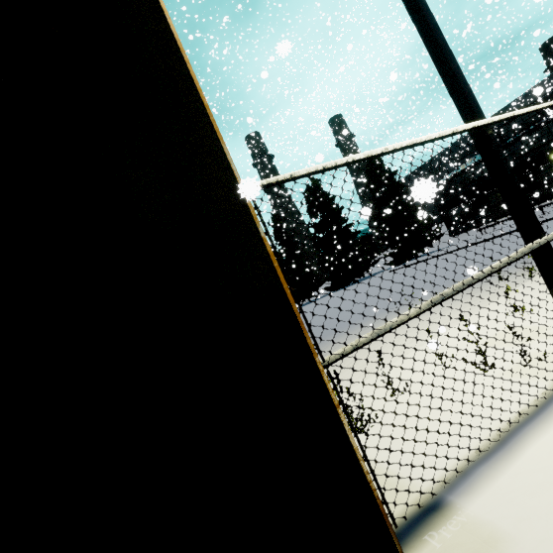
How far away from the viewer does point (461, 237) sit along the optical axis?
141ft

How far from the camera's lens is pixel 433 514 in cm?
247

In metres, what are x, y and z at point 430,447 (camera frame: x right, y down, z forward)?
(1.57, 1.73, 3.27)

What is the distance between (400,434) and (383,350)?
4.13 meters

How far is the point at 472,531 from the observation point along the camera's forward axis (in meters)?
2.23

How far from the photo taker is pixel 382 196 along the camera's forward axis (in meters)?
36.2

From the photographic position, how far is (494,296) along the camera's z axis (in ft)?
26.9

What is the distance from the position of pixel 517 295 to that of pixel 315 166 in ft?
21.0

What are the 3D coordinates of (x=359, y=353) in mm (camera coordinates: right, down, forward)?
(2158, 1981, 8245)

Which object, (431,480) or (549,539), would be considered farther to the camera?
(431,480)

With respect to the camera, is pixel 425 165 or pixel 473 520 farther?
pixel 425 165

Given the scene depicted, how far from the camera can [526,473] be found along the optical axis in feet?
8.24

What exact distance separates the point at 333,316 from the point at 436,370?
12.2 metres

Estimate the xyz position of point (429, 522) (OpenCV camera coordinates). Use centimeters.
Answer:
(115, 185, 242)

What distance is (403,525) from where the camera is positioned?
2487mm

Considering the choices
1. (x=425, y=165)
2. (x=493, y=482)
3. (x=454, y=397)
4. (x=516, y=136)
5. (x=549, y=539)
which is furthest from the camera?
(x=425, y=165)

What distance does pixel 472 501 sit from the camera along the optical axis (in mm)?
2462

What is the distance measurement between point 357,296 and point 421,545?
20.2 meters

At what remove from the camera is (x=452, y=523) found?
2351 millimetres

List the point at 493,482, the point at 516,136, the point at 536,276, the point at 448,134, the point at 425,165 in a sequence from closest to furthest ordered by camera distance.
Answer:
1. the point at 493,482
2. the point at 448,134
3. the point at 536,276
4. the point at 516,136
5. the point at 425,165

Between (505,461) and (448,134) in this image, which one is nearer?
(505,461)

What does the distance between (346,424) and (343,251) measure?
37313 millimetres

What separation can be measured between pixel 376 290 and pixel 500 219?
25991mm
